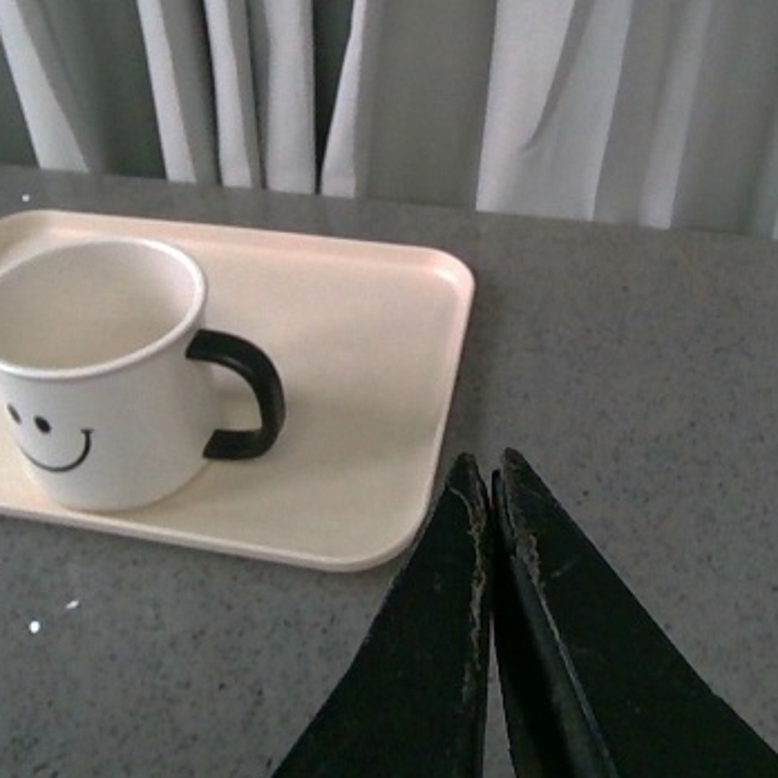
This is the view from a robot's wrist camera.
In the real world, how wide is the mug (inches)? The true width of the mug is 3.3in.
The length of the mug is what (inches)? A ruler laid along the mug would read about 4.7in.
Which is the far one, the plate or the mug? Between the plate and the mug, the object deeper in the scene is the plate.
